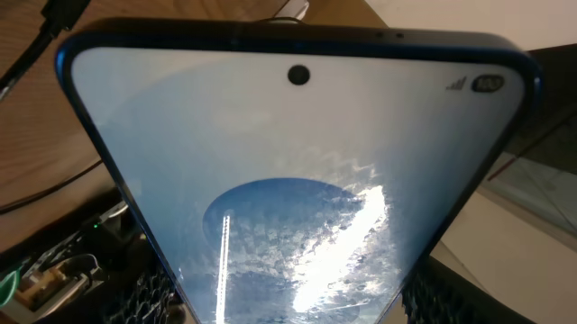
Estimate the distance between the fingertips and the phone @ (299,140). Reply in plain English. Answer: About 5.5 centimeters straight-line.
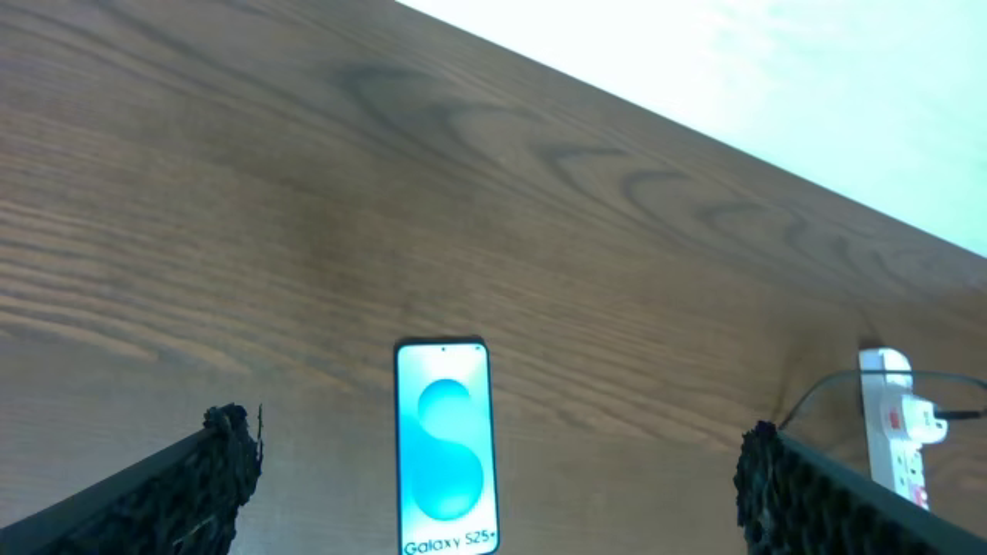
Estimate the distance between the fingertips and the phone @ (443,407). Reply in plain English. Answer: About 29.5 centimeters straight-line.
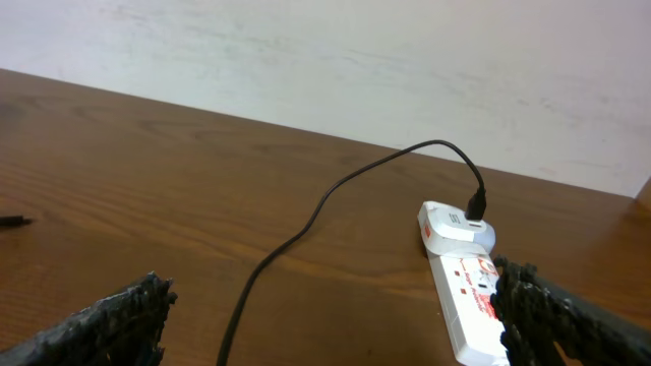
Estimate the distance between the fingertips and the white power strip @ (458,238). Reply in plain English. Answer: About 26.9 centimeters straight-line.
